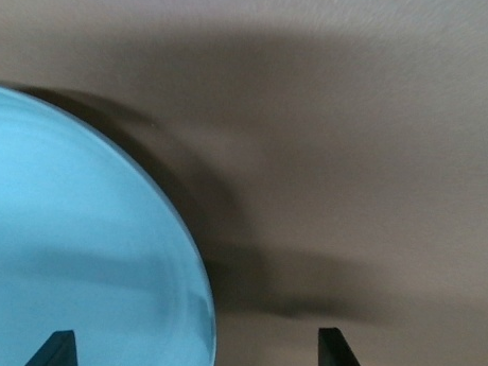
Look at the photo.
Input: For the TCP to reach the light blue plate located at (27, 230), what translation is needed in the TCP frame (cm)? Return JSON. Count right and up and forward as positive.
Output: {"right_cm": -8.4, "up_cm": 3.4, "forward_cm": 3.7}
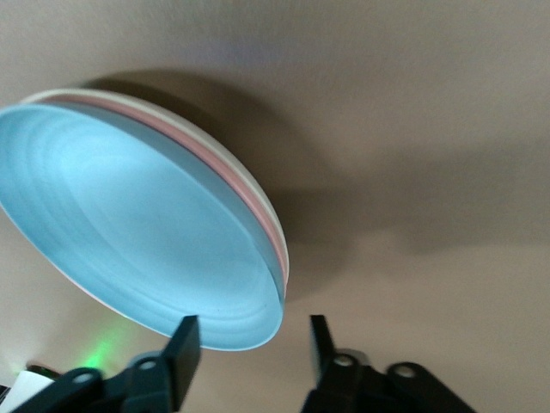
Input: For the TCP to reach the light blue plate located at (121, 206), what translation is needed in the TCP frame (cm)? Return JSON. Count right and up and forward as positive.
Output: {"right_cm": -9.7, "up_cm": 5.2, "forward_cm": 7.4}
